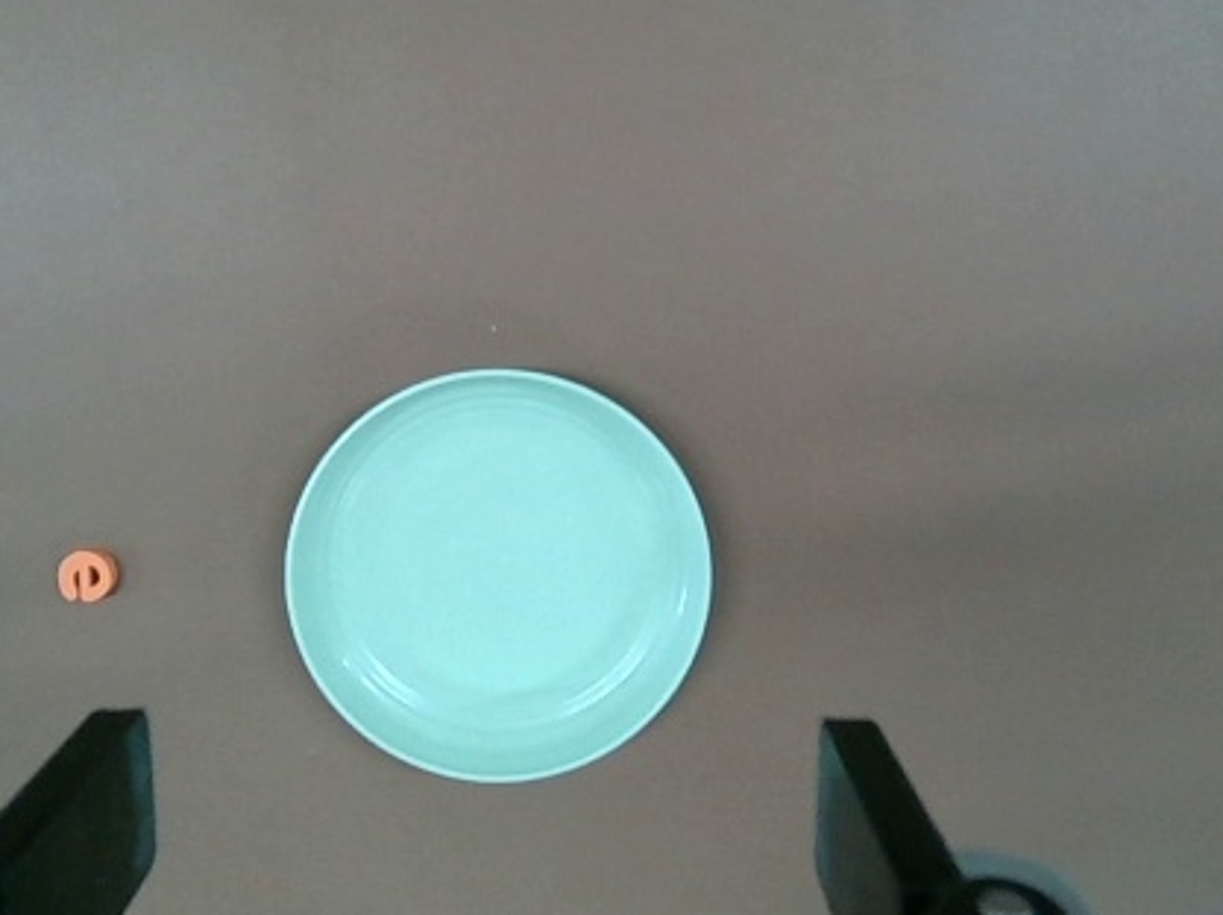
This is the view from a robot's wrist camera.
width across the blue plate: 7.8 inches
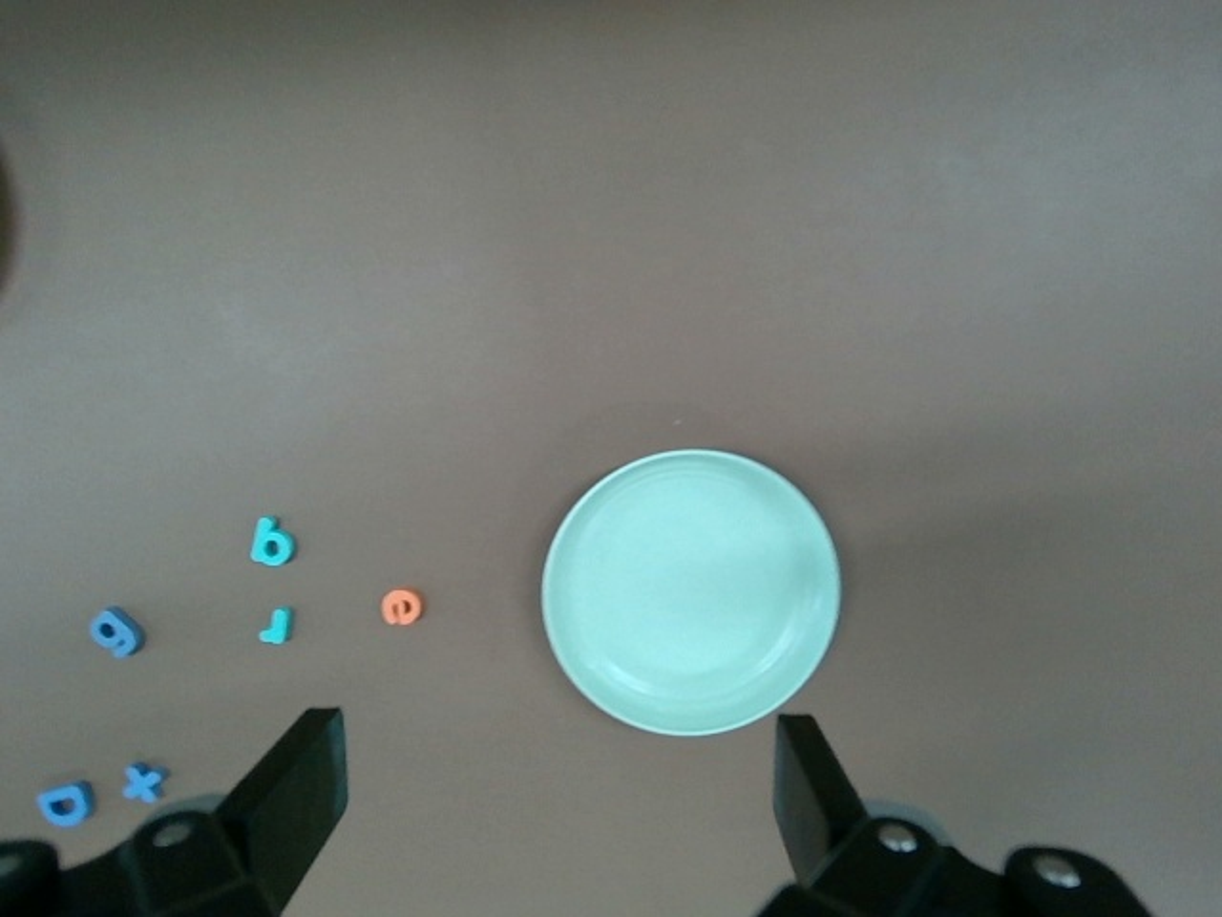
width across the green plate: 7.8 inches
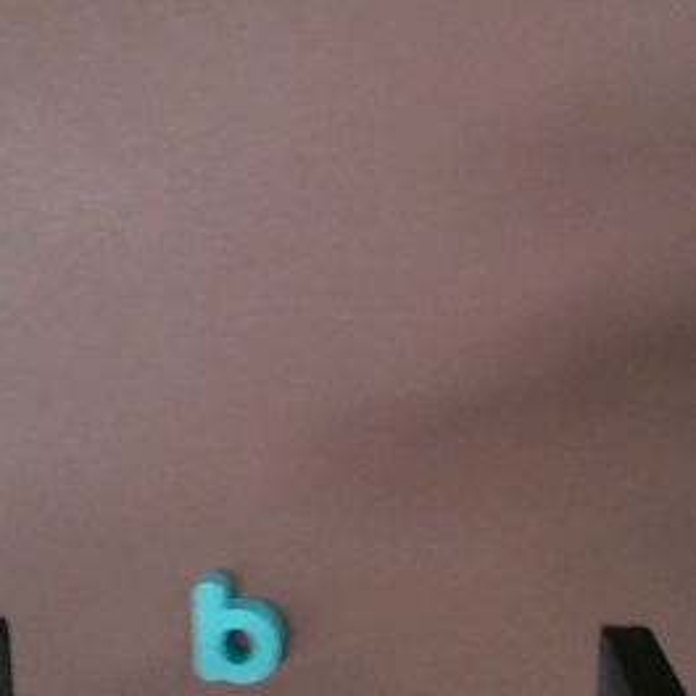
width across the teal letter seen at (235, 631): 1.0 inches
